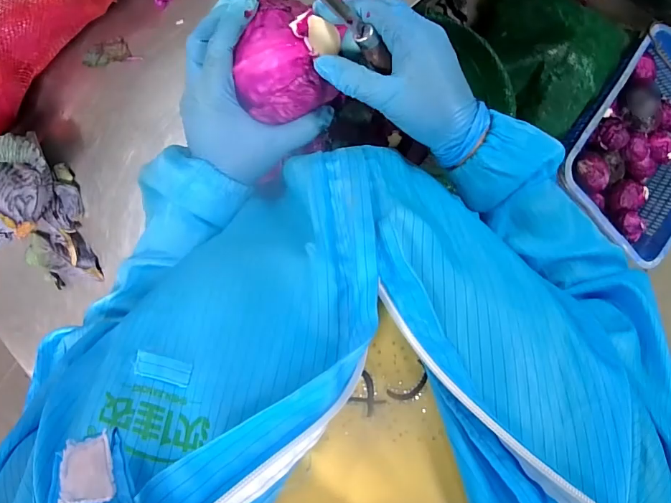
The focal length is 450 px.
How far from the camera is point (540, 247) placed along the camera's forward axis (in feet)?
1.109

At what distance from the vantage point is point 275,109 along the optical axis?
32.8 centimetres

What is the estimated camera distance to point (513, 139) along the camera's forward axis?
0.308 metres

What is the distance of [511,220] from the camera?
338mm

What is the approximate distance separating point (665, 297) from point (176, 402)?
2.121m

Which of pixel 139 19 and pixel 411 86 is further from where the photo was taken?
pixel 139 19

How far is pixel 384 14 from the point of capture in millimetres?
284

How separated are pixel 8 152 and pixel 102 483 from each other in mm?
627

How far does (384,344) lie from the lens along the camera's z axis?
0.712 feet

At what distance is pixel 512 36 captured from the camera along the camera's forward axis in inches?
41.63

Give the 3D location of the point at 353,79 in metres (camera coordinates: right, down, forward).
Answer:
(0.014, -0.119, 0.292)

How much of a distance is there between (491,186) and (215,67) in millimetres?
221

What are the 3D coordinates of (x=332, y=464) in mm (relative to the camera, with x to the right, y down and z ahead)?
(0, 90, 173)

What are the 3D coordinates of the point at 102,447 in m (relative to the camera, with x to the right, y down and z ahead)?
(-0.088, 0.076, 0.141)

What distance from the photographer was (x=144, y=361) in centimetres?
19.6

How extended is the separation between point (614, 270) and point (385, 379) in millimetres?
271

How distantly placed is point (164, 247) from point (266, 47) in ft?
0.600

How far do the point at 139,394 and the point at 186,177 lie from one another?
19.2cm

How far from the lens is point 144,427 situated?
173 mm
